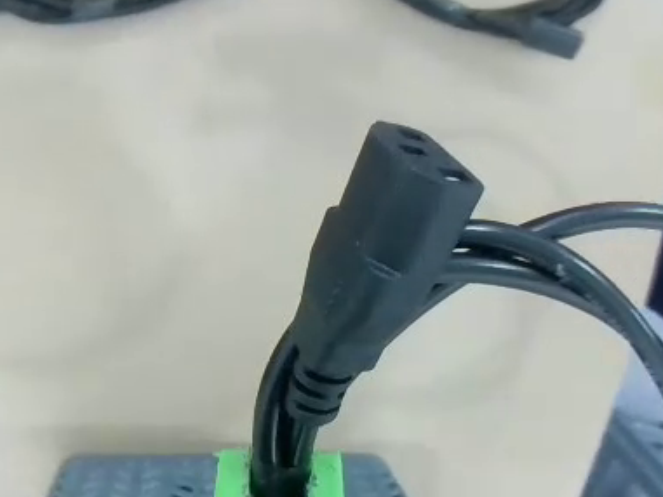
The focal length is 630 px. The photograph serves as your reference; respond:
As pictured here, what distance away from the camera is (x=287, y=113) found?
0.999 ft

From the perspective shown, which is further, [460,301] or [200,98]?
[460,301]

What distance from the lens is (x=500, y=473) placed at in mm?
380

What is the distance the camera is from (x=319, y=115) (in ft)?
1.009

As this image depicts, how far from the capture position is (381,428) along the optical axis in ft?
1.167

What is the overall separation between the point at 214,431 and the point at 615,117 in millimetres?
291

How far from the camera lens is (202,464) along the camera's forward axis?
13.00 inches

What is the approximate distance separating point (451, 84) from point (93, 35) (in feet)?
0.587

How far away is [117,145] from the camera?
293mm

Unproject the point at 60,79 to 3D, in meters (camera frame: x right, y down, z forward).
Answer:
(-0.129, -0.085, 0.280)

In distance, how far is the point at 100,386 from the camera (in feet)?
1.049

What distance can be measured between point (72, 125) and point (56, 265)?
0.071m

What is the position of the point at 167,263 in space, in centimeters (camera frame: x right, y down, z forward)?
(-8.2, 0.7, 31.1)

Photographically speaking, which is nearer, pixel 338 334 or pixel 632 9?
pixel 338 334

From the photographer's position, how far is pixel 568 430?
0.381 meters

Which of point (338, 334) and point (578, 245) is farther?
point (578, 245)

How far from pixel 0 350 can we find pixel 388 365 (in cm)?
21.4

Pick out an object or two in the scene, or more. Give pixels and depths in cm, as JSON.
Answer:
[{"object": "chunky plug", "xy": [397, 205], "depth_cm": 9.7}]
